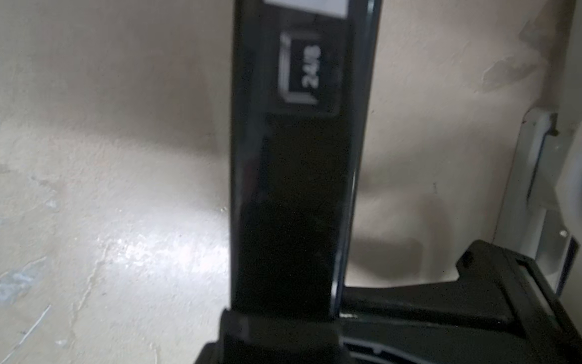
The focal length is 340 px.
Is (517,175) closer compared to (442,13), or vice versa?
(442,13)

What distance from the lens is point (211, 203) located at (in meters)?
0.151

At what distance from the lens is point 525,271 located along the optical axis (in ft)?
0.498

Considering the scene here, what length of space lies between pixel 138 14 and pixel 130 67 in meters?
0.018

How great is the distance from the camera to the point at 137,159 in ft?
0.443

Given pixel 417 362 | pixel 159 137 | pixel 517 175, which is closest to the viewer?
pixel 417 362

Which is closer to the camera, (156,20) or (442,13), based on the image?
(156,20)

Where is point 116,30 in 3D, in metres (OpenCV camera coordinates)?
(-0.065, -0.052, 0.118)

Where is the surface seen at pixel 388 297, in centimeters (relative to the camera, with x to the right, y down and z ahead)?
(3.6, 4.1, 13.2)

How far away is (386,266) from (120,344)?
0.471 ft

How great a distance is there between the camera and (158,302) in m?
0.159

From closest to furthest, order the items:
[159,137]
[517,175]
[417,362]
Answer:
[417,362] → [159,137] → [517,175]

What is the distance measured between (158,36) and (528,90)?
0.186m

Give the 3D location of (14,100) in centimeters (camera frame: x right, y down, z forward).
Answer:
(-10.2, -2.8, 11.6)

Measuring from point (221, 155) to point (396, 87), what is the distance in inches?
3.41

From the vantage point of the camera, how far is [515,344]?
117 millimetres

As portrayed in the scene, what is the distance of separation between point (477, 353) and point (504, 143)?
11.9 centimetres

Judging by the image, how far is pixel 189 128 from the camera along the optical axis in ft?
0.451

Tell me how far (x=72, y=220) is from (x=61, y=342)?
59mm

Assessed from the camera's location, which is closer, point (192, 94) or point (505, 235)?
point (192, 94)

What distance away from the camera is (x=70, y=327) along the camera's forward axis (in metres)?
0.150

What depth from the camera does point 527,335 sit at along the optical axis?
0.397ft

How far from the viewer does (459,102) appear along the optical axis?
0.567ft
